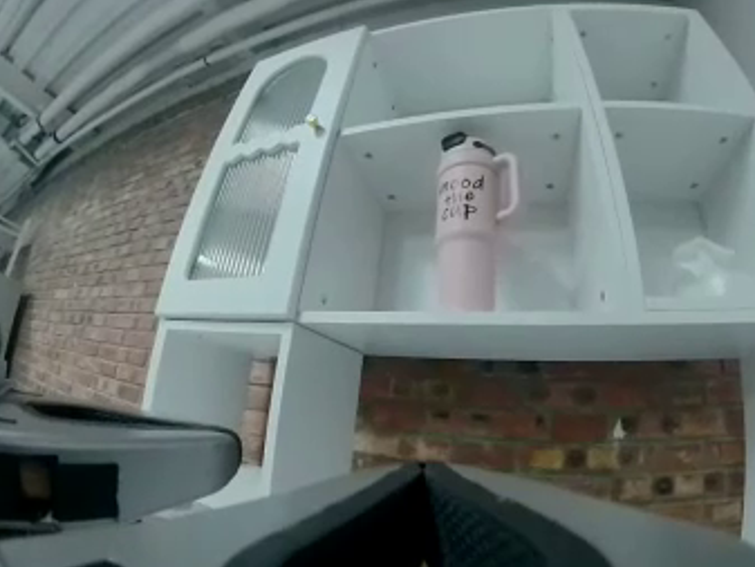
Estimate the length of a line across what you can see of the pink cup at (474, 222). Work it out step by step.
Real size ≈ 8.0 cm
Edge pixels: (435, 220), (497, 224)
Size in pixels = √((497 - 435)² + (224 - 220)²) = 62 px
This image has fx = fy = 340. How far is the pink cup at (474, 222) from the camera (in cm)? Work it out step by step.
Depth = focal length · real size / size in pixels = 340 · 8.0 / 62 = 43.9 cm
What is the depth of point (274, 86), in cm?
61.9
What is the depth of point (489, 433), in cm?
59.6
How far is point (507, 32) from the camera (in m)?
0.572
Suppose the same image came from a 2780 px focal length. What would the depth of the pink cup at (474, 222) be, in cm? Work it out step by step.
Depth = focal length · real size / size in pixels = 2780 · 8.0 / 62 = 358.7 cm
